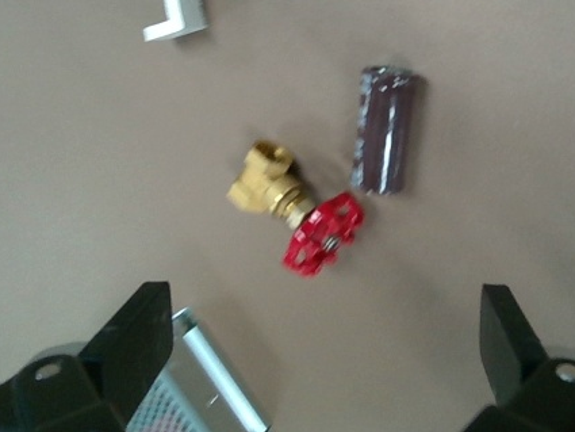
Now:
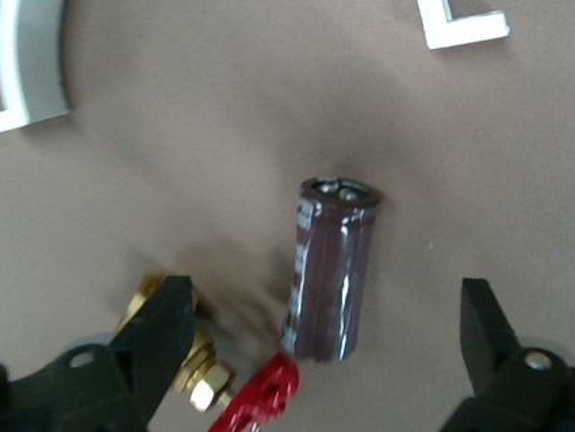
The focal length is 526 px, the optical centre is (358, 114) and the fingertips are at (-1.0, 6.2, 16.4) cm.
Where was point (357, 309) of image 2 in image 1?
[404, 157]
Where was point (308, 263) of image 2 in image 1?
[367, 118]
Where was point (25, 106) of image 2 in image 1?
[181, 16]
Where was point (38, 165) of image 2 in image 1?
[186, 65]
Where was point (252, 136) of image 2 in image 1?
[330, 39]
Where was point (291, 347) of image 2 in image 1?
[356, 183]
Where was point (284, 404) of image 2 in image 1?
[353, 233]
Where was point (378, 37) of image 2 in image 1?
out of view
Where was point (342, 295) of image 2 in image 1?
[392, 141]
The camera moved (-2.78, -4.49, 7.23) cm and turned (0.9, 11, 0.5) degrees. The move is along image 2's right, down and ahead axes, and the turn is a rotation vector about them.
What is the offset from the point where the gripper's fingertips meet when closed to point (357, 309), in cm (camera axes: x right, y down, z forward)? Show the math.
Same point in image 1: (404, 157)
Lens distortion: small
With the camera's turn undone = (404, 157) rotated by (-0.9, -11, -0.5) degrees = (303, 165)
Parallax in y = 165 - 309 = -144 px
Pixels from centre = 165 - 114 = 51 px
Depth = (focal length · move down - pixels from centre · move ahead) / parallax = (526 · (-4.49) - 51 · 7.23) / (-144) = (-2361.74 - 368.73) / (-144) = -2730.47 / (-144) = 19.0 cm
Right of the camera = (x - centre x) · depth / focal length = (357 - 358) · 19.0 / 526 = 0.0 cm
Down from the camera = (y - centre y) · depth / focal length = (309 - 114) · 19.0 / 526 = 7.0 cm
Offset = (right, down, depth) - fingertips = (0.0, 7.0, 19.0) - (-1.0, 6.2, 16.4) = (1.0, 0.8, 2.6) cm
Would the fingertips close on that exact spot? no
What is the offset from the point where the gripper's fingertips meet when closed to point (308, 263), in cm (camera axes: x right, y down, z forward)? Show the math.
Same point in image 1: (367, 118)
Lens distortion: small
With the camera's turn undone = (367, 118) rotated by (-0.9, -11, -0.5) degrees = (265, 127)
Parallax in y = 127 - 263 = -136 px
Pixels from centre = 127 - 114 = 13 px
Depth = (focal length · move down - pixels from centre · move ahead) / parallax = (526 · (-4.49) - 13 · 7.23) / (-136) = (-2361.74 - 93.99) / (-136) = -2455.73 / (-136) = 18.1 cm
Right of the camera = (x - centre x) · depth / focal length = (308 - 358) · 18.1 / 526 = -1.7 cm
Down from the camera = (y - centre y) · depth / focal length = (263 - 114) · 18.1 / 526 = 5.1 cm
Offset = (right, down, depth) - fingertips = (-1.7, 5.1, 18.1) - (-1.0, 6.2, 16.4) = (-0.7, -1.1, 1.7) cm
Would the fingertips close on that exact spot? no
